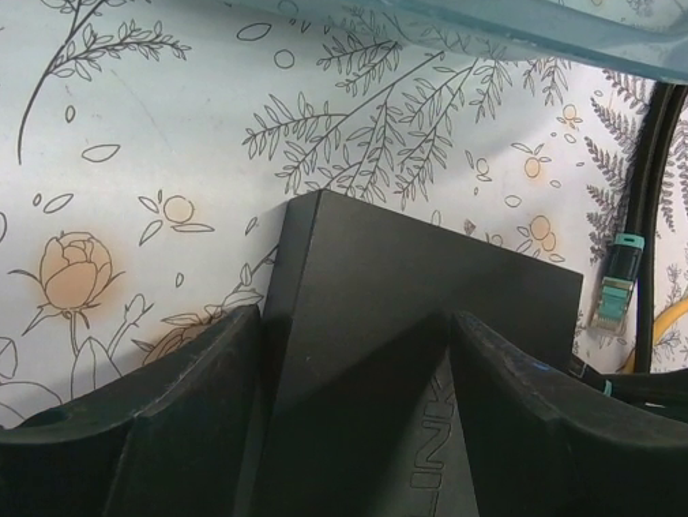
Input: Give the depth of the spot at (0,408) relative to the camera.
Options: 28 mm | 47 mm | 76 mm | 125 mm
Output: 125 mm
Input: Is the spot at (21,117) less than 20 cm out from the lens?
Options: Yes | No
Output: Yes
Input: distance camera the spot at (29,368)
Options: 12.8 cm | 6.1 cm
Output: 12.8 cm
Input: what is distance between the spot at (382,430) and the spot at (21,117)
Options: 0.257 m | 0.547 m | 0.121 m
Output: 0.121 m
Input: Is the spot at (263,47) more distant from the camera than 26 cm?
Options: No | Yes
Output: No
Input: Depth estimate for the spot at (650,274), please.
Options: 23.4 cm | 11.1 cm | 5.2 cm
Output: 23.4 cm
